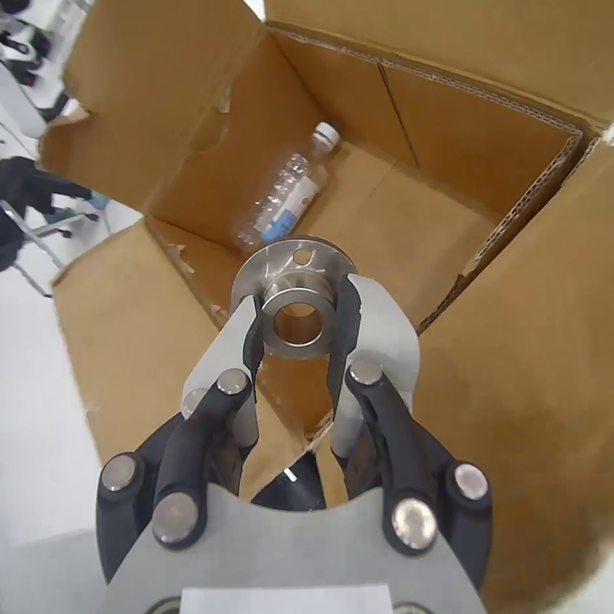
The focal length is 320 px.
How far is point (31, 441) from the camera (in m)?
1.89
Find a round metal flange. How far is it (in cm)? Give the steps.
Position in the image: (295, 275)
Endpoints: (269, 352), (307, 236)
Span in the image = sqrt((307 - 269)^2 + (352 - 236)^2) = 122 px
Real span ≈ 4.9 cm
Distance = focal length * real span / span in the image = 320 * 4.9 / 122 = 12.9 cm
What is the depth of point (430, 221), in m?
0.33
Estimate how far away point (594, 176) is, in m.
0.13
